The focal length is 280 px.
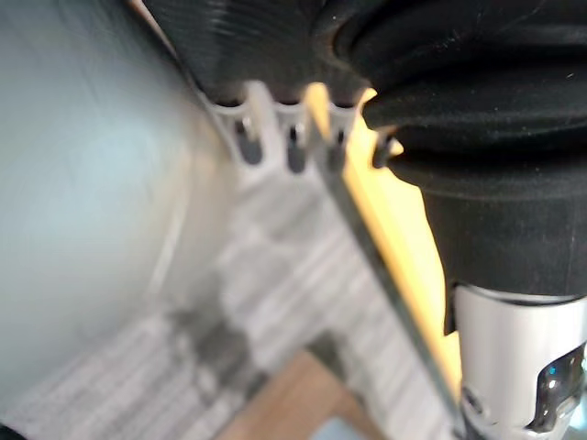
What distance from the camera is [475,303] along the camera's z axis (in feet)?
0.25

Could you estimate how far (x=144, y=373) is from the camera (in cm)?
50.0

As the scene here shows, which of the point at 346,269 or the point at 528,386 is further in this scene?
the point at 346,269

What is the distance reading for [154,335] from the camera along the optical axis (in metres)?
0.50

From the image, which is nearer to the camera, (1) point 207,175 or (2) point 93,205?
(2) point 93,205

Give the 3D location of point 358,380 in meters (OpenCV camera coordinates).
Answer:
(0.159, 0.431, 0.786)

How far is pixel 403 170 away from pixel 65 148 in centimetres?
7.7

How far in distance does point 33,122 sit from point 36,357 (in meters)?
0.09

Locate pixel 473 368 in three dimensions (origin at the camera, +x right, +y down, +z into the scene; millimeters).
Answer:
(56, 45, 90)

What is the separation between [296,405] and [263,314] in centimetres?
19.1

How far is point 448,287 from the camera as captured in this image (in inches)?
3.25

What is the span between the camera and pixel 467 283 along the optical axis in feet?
0.24

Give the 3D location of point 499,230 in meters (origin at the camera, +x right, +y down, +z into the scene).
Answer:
(0.041, 0.000, 0.059)

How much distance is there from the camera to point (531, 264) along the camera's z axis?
5.9 cm

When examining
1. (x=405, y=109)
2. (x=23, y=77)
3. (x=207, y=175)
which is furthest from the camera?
(x=207, y=175)

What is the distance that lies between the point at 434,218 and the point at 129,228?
3.20 inches

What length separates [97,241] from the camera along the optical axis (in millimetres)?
73

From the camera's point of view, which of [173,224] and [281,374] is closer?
[173,224]

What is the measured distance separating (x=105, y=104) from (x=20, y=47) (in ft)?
0.14

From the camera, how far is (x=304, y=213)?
0.64m

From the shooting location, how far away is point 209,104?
8.5 centimetres

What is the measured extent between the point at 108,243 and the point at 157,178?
2.2cm

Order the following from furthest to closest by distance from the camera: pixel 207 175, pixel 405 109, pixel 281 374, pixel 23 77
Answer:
pixel 281 374, pixel 207 175, pixel 23 77, pixel 405 109
